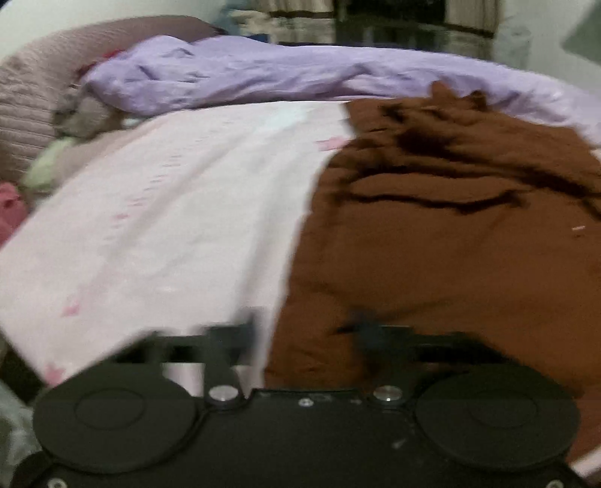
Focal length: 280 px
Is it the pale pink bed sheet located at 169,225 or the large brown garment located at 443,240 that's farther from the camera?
pale pink bed sheet
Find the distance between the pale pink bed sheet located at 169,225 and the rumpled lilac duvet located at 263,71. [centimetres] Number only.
47.8
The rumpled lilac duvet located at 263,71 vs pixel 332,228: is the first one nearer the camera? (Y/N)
N.
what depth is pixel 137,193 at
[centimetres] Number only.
25.8
